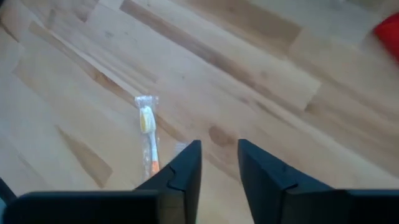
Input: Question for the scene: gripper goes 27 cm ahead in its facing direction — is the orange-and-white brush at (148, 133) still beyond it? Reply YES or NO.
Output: NO
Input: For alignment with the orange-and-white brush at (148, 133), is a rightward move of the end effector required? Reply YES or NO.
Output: NO
